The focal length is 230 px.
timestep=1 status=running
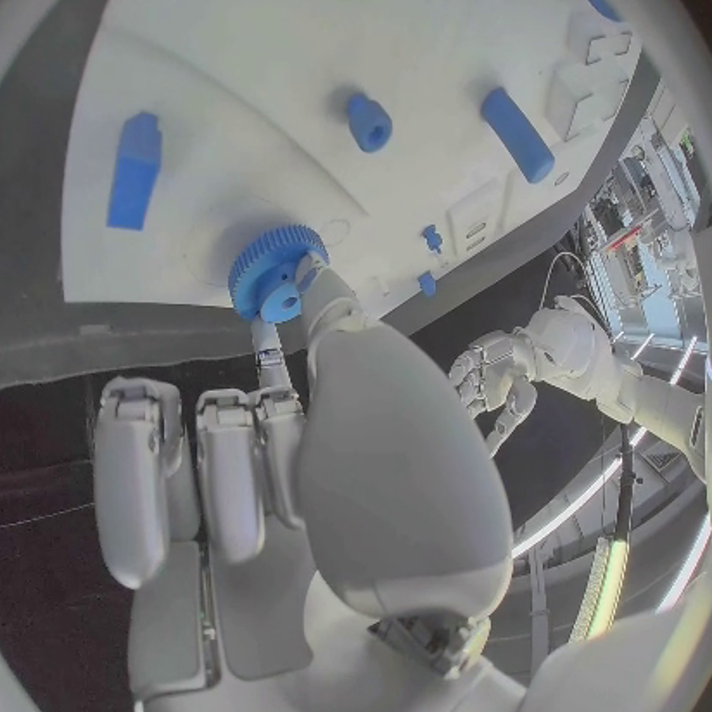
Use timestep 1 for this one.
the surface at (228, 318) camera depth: 19.0 cm
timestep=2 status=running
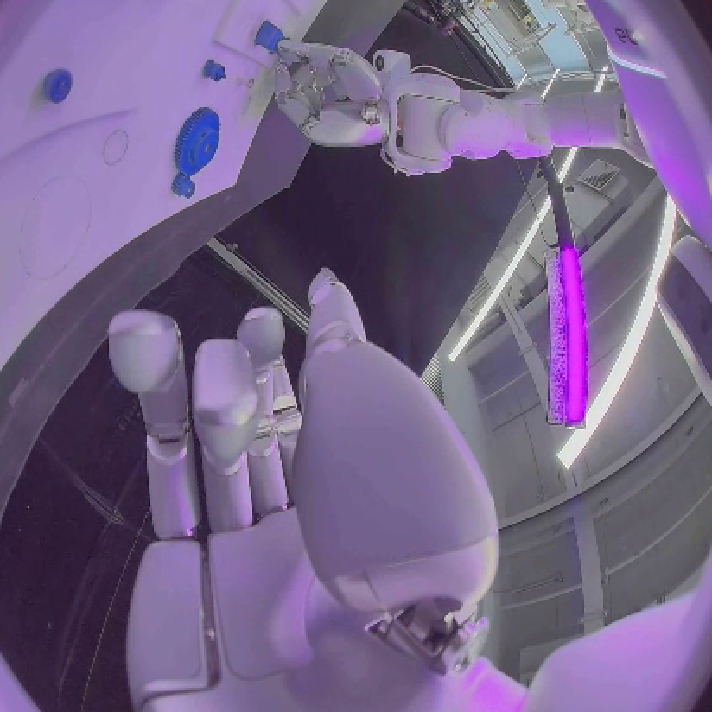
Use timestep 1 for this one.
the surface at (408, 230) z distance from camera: 19.3 cm
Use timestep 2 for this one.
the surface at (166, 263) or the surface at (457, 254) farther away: The surface at (457, 254)
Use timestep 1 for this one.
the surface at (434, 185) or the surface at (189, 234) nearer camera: The surface at (189, 234)
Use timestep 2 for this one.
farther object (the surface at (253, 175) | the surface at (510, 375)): The surface at (510, 375)
